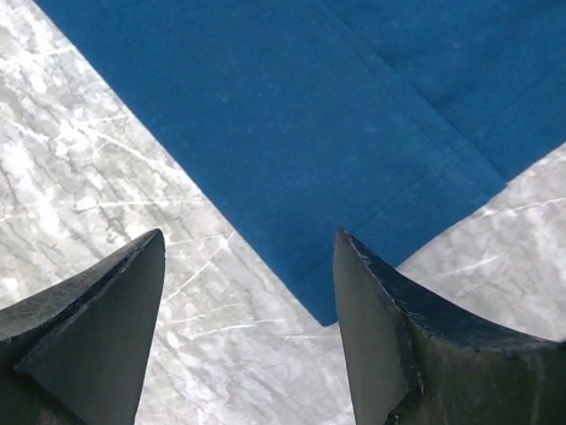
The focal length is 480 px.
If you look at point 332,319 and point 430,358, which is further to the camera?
point 332,319

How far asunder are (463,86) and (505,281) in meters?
0.091

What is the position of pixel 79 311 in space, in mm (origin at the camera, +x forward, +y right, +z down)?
(85, -37, 18)

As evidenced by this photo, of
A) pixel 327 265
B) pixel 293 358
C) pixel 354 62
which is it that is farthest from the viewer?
pixel 293 358

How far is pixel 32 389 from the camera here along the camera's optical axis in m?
0.068

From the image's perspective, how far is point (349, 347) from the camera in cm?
12.4

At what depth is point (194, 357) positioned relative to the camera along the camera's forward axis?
24.8cm

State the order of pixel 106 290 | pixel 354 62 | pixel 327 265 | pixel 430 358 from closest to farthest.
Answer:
1. pixel 430 358
2. pixel 106 290
3. pixel 354 62
4. pixel 327 265

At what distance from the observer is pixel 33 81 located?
0.707 feet

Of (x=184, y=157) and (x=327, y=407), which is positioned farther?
(x=327, y=407)

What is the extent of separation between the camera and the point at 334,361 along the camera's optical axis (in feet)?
0.792

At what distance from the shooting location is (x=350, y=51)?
0.196 meters

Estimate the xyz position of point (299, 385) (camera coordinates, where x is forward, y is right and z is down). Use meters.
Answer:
(0.247, 0.008, 0.087)

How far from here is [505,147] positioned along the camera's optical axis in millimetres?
203

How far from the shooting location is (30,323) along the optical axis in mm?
77

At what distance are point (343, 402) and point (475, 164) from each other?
134mm

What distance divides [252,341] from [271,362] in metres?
0.015

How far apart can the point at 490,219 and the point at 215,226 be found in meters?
0.125

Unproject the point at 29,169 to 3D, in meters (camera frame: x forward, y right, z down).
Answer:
(0.228, -0.124, -0.021)

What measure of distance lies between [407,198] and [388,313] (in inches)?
5.20

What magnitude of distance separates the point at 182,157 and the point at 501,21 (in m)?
0.144

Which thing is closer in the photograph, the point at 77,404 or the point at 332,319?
the point at 77,404

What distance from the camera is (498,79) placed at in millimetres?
196
